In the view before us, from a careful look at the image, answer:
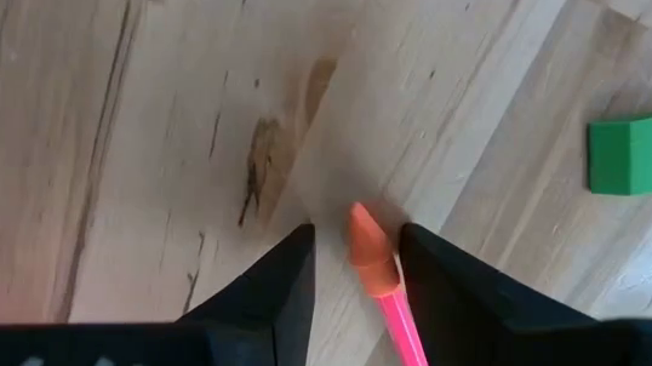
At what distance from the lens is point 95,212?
0.104 metres

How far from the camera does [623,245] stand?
10.5 centimetres

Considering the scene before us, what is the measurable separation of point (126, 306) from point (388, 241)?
0.249 feet

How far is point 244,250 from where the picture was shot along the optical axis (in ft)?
0.350

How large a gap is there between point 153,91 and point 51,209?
0.142ft

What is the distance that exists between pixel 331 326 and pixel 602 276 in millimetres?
77

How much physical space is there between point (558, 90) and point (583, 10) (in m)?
0.018

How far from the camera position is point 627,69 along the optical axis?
0.092 meters

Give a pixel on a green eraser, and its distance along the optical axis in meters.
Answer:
[646, 153], 0.093 meters

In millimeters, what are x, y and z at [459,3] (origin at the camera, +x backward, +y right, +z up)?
(-88, 30, 41)

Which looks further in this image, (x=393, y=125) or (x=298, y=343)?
(x=393, y=125)

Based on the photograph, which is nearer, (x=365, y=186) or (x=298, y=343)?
(x=298, y=343)

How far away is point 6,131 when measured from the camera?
9.8 cm

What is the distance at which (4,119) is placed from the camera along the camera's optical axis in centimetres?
9.7

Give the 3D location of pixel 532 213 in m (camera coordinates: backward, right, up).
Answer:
(-0.103, 0.054, -0.008)

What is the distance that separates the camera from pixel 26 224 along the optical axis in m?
0.105

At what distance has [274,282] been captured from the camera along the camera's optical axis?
0.071m

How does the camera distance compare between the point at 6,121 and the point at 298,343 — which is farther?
the point at 6,121
